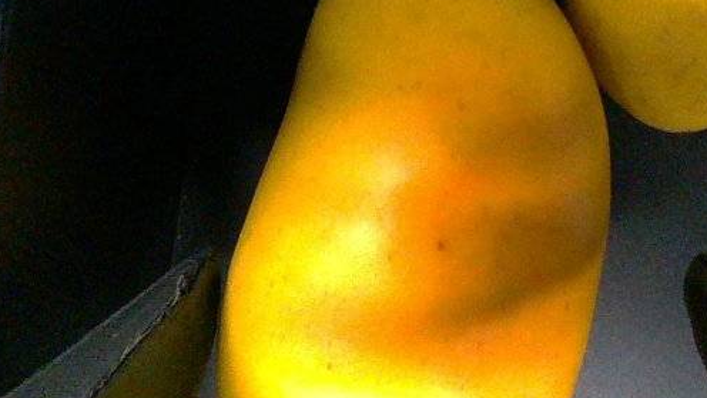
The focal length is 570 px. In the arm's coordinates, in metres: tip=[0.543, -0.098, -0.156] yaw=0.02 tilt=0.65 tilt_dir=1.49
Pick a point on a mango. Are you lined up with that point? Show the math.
Mango: pixel (414, 166)
Going straight down, the gripper lands at: (449, 271)
Gap right in the picture ≈ -0.009 m
Gap up in the picture ≈ 0.016 m
Picture right, in the arm's axes = (cos(yaw), sin(yaw)) = (cos(0.02), sin(0.02)) = (1.000, 0.020)
Picture up, in the arm's axes = (-sin(yaw), cos(yaw)) = (-0.020, 1.000)
Move = gap right × picture right + gap up × picture up = -0.009 × (1.000, 0.020) + 0.016 × (-0.020, 1.000) = (-0.009, 0.016) m
New position = tip + move = (0.543, -0.098) + (-0.009, 0.016) = (0.534, -0.082) m
Length of the move = √((-0.009)² + 0.016²) = 0.018 m
Lined up (within 0.02 m)? 0.018 < 0.02, so yes
